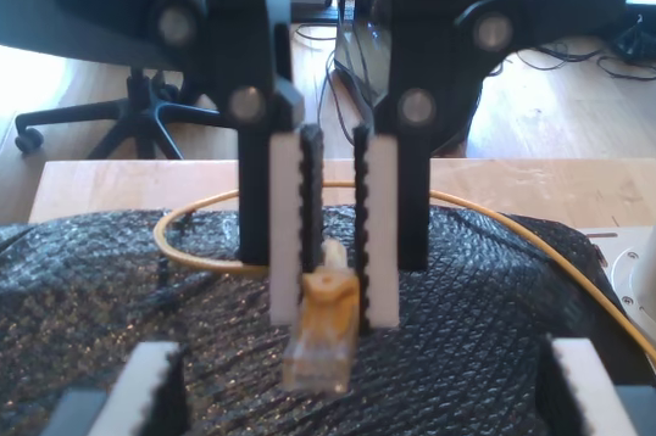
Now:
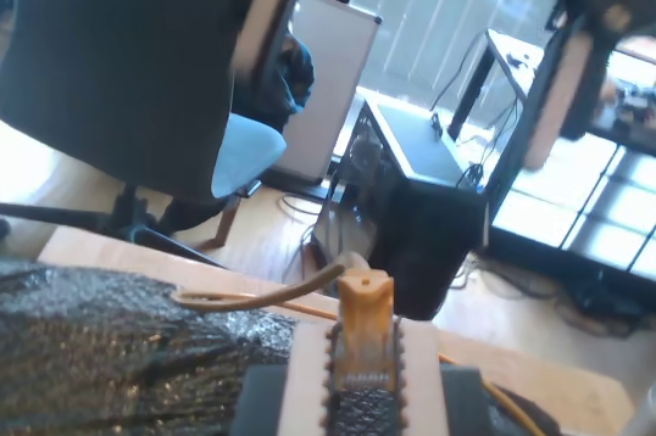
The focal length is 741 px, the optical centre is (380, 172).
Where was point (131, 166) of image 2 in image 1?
[123, 53]
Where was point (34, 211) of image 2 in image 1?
[59, 114]
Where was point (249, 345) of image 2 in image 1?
hidden
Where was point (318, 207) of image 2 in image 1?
[333, 31]
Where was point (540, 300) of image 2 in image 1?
[582, 61]
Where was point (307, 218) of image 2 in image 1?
[326, 45]
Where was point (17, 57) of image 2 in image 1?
out of view
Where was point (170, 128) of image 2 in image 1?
hidden
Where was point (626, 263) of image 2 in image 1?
out of view
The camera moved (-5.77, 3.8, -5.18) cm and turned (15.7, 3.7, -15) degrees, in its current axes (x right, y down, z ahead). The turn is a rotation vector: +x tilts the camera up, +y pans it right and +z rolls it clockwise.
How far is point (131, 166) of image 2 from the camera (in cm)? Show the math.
In image 1: (123, 53)
Lens distortion: small
Without the rotation = (123, 53) rotated by (-15.7, -3.7, 15) degrees = (87, 186)
Shift in x = 87 − 131 = -44 px
Pixels from centre = 87 − 380 = -293 px
Depth = (focal length × move right − pixels from centre × move ahead) / shift = (741 × (-5.77) − (-293) × (-5.18)) / (-44) = (-4275.57 − 1517.74) / (-44) = -5793.31 / (-44) = 131.7 cm
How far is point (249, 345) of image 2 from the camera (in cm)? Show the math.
In image 1: hidden, so can't triangulate
Estimated depth ≈ 51.4 cm
